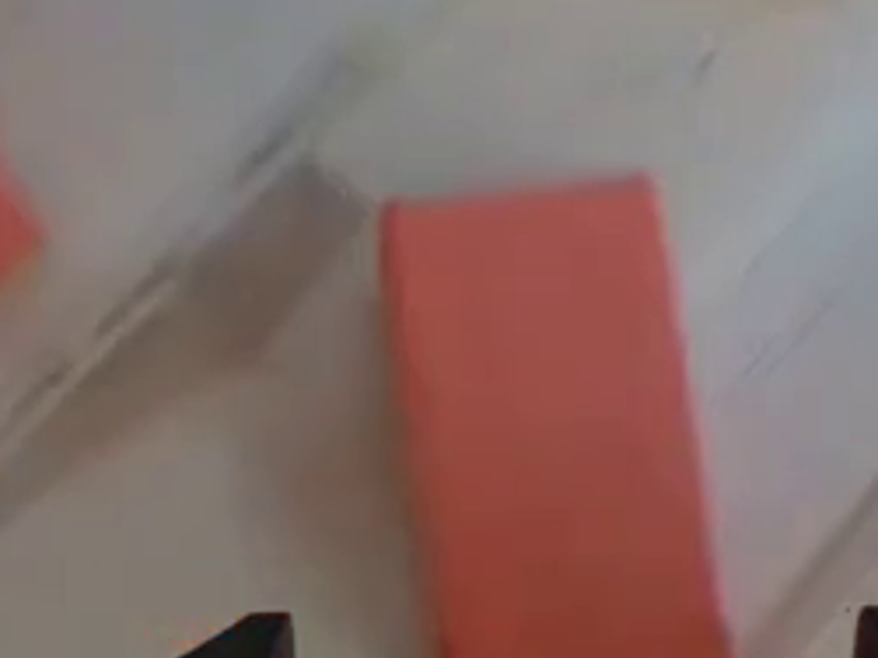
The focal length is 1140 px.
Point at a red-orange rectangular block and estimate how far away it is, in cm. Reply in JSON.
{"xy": [522, 278], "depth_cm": 11.5}
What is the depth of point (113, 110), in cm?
14.0
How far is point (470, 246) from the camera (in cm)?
11.4
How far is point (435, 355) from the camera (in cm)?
11.3
